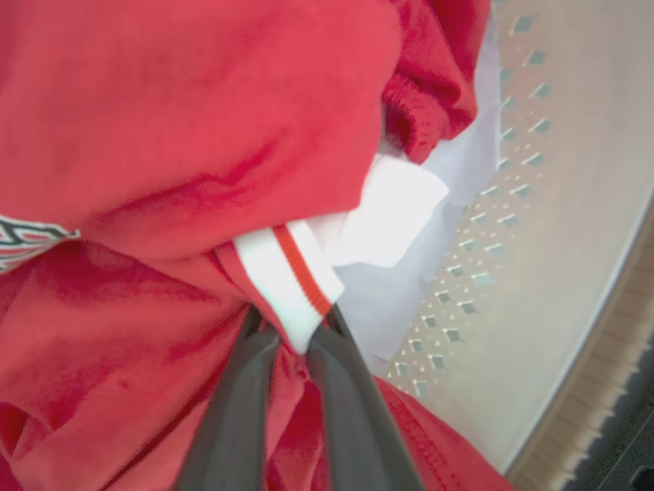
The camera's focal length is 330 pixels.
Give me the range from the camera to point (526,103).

Somewhere near 13 cm.

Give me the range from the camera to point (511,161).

Somewhere near 14 cm.

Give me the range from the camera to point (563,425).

Somewhere near 9 cm.

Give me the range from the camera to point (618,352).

Somewhere near 9 cm.

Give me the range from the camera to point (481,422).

Somewhere near 11 cm.

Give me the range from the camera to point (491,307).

Somewhere near 12 cm.

